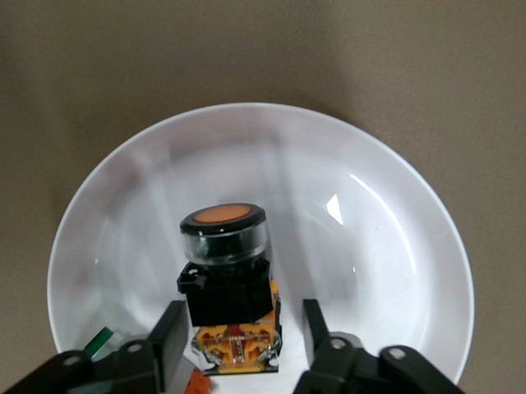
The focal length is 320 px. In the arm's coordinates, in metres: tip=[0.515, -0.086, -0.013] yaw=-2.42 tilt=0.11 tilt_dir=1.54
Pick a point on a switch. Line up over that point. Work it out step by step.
Switch: at (225, 270)
Spot straight below the gripper: (243, 313)
Offset right in the image ≈ -0.001 m
Offset up in the image ≈ 0.040 m
Image right, in the arm's axes = (cos(yaw), sin(yaw)) = (cos(-2.42), sin(-2.42)) = (-0.751, -0.661)
Image up, in the arm's axes = (-sin(yaw), cos(yaw)) = (0.661, -0.751)
Move = offset right * image right + offset up * image up = -0.001 * (-0.751, -0.661) + 0.040 * (0.661, -0.751) = (0.027, -0.029) m
Goal = tip + move = (0.515, -0.086) + (0.027, -0.029) = (0.542, -0.115) m
Length of the move = sqrt(0.027^2 + (-0.029)^2) = 0.040 m
Already lined up (within 0.02 m)? 0.040 >= 0.02, so no
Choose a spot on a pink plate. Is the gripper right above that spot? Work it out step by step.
Pink plate: at (386, 246)
Spot straight below the gripper: (243, 313)
Offset right in the image ≈ 0.067 m
Offset up in the image ≈ 0.041 m
Image right, in the arm's axes = (cos(yaw), sin(yaw)) = (cos(-2.42), sin(-2.42)) = (-0.751, -0.661)
Image up, in the arm's axes = (-sin(yaw), cos(yaw)) = (0.661, -0.751)
Move = offset right * image right + offset up * image up = 0.067 * (-0.751, -0.661) + 0.041 * (0.661, -0.751) = (-0.023, -0.075) m
Goal = tip + move = (0.515, -0.086) + (-0.023, -0.075) = (0.492, -0.161) m
Length of the move = sqrt((-0.023)^2 + (-0.075)^2) = 0.078 m
Lined up (within 0.02 m)? 0.078 >= 0.02, so no
